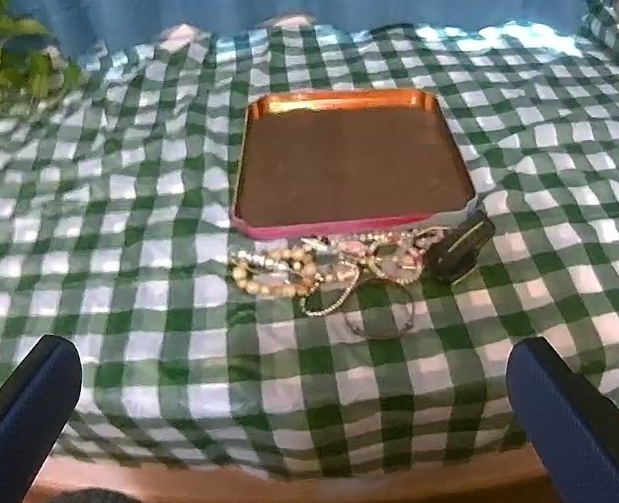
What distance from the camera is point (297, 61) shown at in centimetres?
75.5

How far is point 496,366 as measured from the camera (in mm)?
388

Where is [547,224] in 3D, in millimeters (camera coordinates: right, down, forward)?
(247, -23, 482)

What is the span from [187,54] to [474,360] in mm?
653

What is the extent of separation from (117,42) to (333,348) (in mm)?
668

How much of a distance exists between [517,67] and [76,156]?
67.2 centimetres

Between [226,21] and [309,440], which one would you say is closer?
[309,440]

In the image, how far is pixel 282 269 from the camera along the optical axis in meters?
0.47

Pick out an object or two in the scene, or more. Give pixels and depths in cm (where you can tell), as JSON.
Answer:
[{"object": "thin bangle", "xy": [380, 320]}, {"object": "green checked tablecloth", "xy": [127, 226], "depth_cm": 52.6}]

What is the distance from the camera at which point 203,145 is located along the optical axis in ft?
1.96

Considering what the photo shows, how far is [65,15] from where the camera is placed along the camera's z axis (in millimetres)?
728

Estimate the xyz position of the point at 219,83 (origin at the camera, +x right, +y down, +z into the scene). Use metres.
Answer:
(-0.133, -0.246, 0.708)

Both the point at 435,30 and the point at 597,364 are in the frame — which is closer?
the point at 597,364

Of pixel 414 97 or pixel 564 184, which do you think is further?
pixel 414 97

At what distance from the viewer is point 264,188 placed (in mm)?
558

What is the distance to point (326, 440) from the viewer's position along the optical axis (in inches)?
16.34

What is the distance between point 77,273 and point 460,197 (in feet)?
1.36

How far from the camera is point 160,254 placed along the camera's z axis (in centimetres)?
49.3
